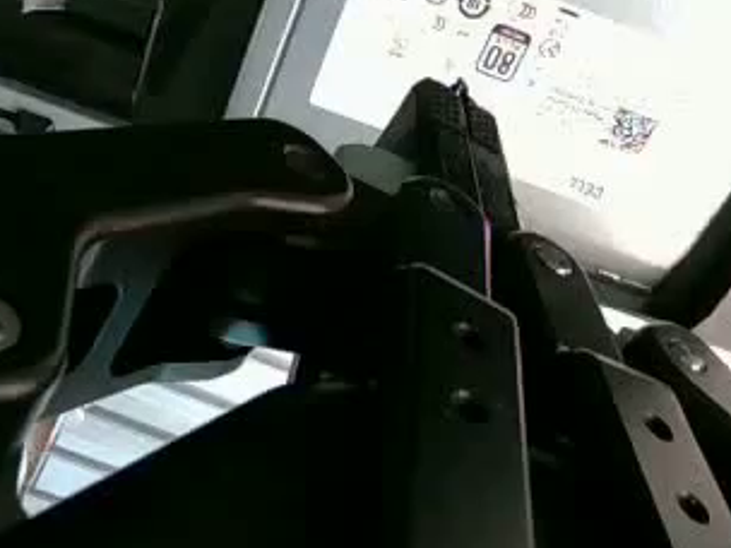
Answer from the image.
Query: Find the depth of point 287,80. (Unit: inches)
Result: ~8.2 in
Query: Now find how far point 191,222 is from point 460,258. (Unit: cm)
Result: ~3.1 cm
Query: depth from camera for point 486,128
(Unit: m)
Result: ~0.157 m
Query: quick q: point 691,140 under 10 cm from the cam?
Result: No
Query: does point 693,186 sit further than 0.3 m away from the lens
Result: No
